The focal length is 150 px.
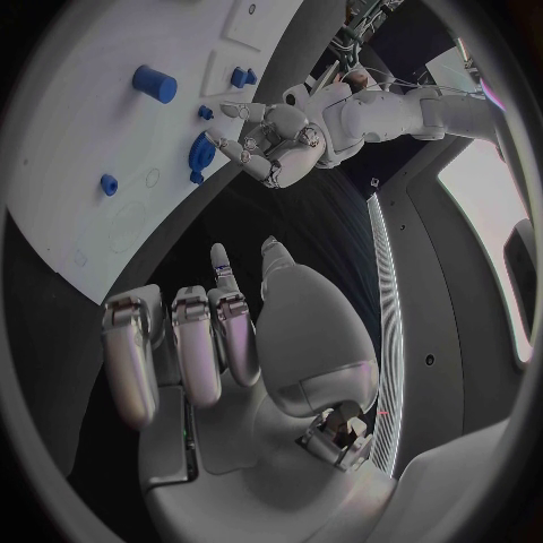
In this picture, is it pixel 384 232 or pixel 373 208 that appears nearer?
pixel 384 232

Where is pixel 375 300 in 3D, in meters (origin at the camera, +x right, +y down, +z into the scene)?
(1.116, 0.243, 1.332)

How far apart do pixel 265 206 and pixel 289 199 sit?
0.837 feet

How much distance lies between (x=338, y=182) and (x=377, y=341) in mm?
1688

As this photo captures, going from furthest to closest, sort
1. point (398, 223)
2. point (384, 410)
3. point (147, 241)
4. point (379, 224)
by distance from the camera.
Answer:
point (379, 224) → point (398, 223) → point (384, 410) → point (147, 241)

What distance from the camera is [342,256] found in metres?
1.233

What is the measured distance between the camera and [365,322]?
1.123 metres

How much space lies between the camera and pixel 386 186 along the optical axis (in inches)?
83.25

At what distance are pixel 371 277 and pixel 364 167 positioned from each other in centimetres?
178.9

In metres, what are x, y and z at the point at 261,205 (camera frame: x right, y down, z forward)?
(-0.035, -0.344, 0.958)

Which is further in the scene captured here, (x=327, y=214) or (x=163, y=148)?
(x=327, y=214)

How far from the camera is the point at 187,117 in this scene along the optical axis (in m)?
0.142

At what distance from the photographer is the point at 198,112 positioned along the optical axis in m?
0.154

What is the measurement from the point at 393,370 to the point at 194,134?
1.690m

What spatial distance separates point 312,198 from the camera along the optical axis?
1.307m

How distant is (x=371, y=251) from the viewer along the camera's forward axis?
1671mm

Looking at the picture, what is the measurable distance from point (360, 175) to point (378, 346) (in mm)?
2320

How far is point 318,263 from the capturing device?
3.418 ft

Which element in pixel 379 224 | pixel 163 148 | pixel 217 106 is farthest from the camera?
pixel 379 224

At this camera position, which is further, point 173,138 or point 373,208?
point 373,208

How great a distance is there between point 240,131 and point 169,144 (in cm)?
22.3

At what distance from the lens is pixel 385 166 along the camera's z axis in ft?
6.611

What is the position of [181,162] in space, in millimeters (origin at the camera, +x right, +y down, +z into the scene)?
(-133, -135, 191)
